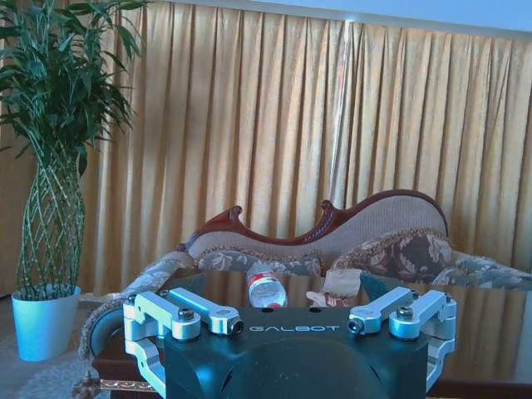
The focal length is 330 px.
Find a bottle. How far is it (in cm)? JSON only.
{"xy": [267, 293], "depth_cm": 62.0}
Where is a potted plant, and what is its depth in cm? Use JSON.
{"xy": [63, 103], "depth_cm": 170.7}
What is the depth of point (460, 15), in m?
2.213
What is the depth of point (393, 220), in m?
2.002
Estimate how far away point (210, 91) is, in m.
2.498
